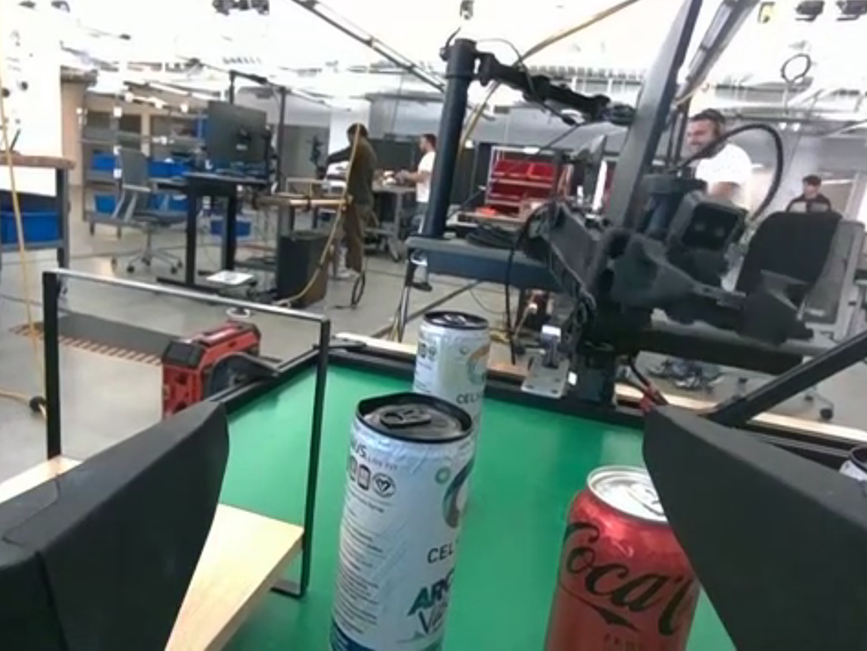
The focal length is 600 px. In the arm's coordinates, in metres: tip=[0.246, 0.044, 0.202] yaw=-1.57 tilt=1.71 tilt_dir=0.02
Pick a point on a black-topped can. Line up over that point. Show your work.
Black-topped can: pixel (409, 464)
Where the gripper would land: below the picture
Offset right in the picture ≈ 0.007 m
Offset up in the picture ≈ 0.126 m
Picture right, in the arm's axes = (cos(yaw), sin(yaw)) = (cos(-1.57), sin(-1.57)) = (0.001, -1.000)
Picture up, in the arm's axes = (-sin(yaw), cos(yaw)) = (1.000, 0.001)
Move = offset right · picture right + offset up · picture up = 0.007 · (0.001, -1.000) + 0.126 · (1.000, 0.001) = (0.126, -0.007) m
Goal = tip + move = (0.246, 0.044) + (0.126, -0.007) = (0.372, 0.037) m
Distance to move = √(0.126² + (-0.007)²) = 0.126 m
Lined up to begin with (within 0.02 m)? 0.126 ≥ 0.02, so no
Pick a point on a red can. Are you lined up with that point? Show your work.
Red can: pixel (625, 593)
Where the gripper would land: below the picture
Offset right in the picture ≈ 0.111 m
Offset up in the picture ≈ 0.131 m
Picture right, in the arm's axes = (cos(yaw), sin(yaw)) = (cos(-1.57), sin(-1.57)) = (0.001, -1.000)
Picture up, in the arm's axes = (-sin(yaw), cos(yaw)) = (1.000, 0.001)
Move = offset right · picture right + offset up · picture up = 0.111 · (0.001, -1.000) + 0.131 · (1.000, 0.001) = (0.131, -0.111) m
Goal = tip + move = (0.246, 0.044) + (0.131, -0.111) = (0.377, -0.067) m
Distance to move = √(0.131² + (-0.111)²) = 0.172 m
Lined up (within 0.02 m)? 0.172 ≥ 0.02, so no
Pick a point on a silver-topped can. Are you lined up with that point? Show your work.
Silver-topped can: pixel (455, 358)
Where the gripper would land: below the picture
Offset right in the picture ≈ 0.045 m
Offset up in the picture ≈ 0.304 m
Picture right, in the arm's axes = (cos(yaw), sin(yaw)) = (cos(-1.57), sin(-1.57)) = (0.001, -1.000)
Picture up, in the arm's axes = (-sin(yaw), cos(yaw)) = (1.000, 0.001)
Move = offset right · picture right + offset up · picture up = 0.045 · (0.001, -1.000) + 0.304 · (1.000, 0.001) = (0.304, -0.045) m
Goal = tip + move = (0.246, 0.044) + (0.304, -0.045) = (0.550, -0.001) m
Distance to move = √(0.304² + (-0.045)²) = 0.307 m
Lined up (within 0.02 m)? 0.307 ≥ 0.02, so no
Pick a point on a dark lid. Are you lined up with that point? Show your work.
Dark lid: pixel (418, 419)
Where the gripper would land: below the picture
Offset right in the picture ≈ 0.010 m
Offset up in the picture ≈ 0.149 m
Picture right, in the arm's axes = (cos(yaw), sin(yaw)) = (cos(-1.57), sin(-1.57)) = (0.001, -1.000)
Picture up, in the arm's axes = (-sin(yaw), cos(yaw)) = (1.000, 0.001)
Move = offset right · picture right + offset up · picture up = 0.010 · (0.001, -1.000) + 0.149 · (1.000, 0.001) = (0.149, -0.010) m
Goal = tip + move = (0.246, 0.044) + (0.149, -0.010) = (0.395, 0.034) m
Distance to move = √(0.149² + (-0.010)²) = 0.149 m
Lined up (within 0.02 m)? 0.149 ≥ 0.02, so no
